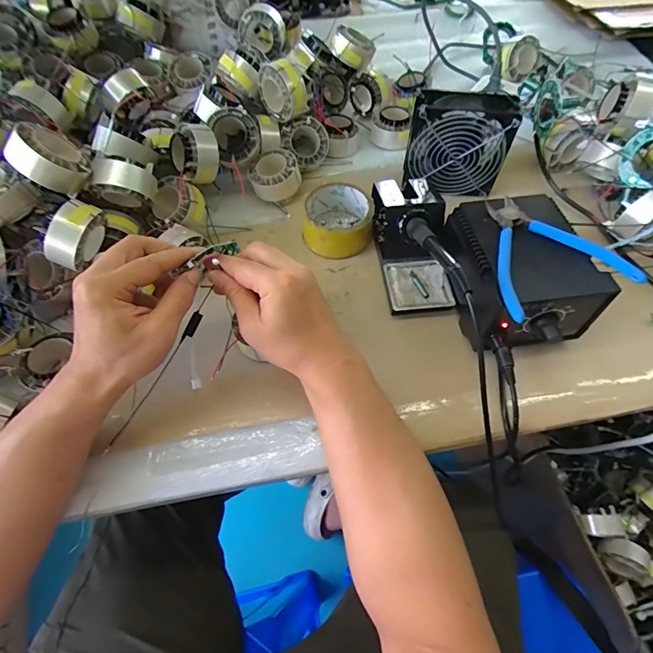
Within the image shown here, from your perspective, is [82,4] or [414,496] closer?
[414,496]

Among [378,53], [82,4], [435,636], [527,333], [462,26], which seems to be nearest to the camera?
[435,636]

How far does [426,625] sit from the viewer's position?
0.280 metres

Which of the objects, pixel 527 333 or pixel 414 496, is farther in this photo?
pixel 527 333

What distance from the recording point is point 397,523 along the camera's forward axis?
0.300 metres

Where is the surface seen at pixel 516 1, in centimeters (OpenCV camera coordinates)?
(40.8, -69.7, 84.0)

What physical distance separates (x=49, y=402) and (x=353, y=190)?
38.5 cm

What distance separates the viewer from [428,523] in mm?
298

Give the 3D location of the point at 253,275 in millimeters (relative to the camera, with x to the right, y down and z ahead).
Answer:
(-60, -42, 323)

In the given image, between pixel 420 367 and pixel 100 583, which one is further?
pixel 100 583

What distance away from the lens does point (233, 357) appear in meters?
0.395

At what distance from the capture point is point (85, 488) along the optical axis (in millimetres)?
352

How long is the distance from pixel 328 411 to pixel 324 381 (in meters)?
0.025

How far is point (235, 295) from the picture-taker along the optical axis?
1.116ft

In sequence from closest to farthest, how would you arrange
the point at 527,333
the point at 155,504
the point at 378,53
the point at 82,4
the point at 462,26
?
the point at 155,504, the point at 527,333, the point at 82,4, the point at 378,53, the point at 462,26

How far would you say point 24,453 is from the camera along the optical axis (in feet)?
0.953

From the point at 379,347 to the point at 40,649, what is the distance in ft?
1.619

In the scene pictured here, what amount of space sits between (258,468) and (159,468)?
0.092m

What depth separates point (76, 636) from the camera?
1.413 feet

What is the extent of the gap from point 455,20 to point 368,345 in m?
0.786

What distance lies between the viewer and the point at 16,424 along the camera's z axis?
0.298m

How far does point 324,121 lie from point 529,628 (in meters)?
0.772

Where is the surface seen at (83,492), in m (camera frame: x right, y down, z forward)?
(-0.218, 0.148, 0.351)
